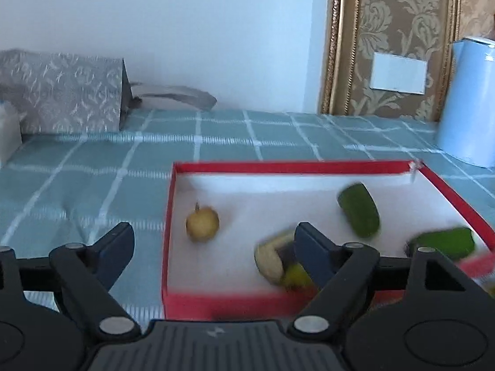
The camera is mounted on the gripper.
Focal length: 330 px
1. Planning a pinch grasp on the smaller round fruit: how wide is it in cm?
2.9 centimeters
2. How far from the camera would you say the smaller round fruit is in cm?
27.7 centimeters
